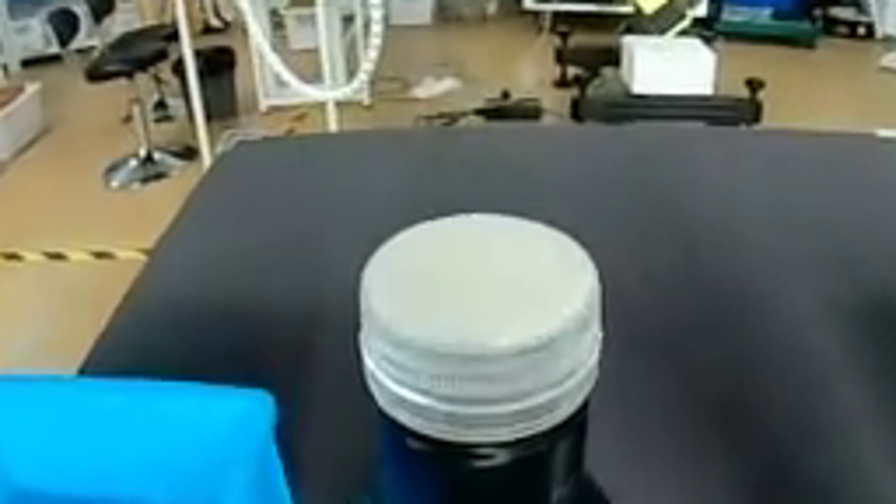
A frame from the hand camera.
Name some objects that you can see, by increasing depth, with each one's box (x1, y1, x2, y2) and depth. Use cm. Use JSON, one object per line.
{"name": "black stool", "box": [84, 24, 192, 189], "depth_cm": 222.8}
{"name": "white storage box", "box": [623, 35, 718, 98], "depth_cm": 239.6}

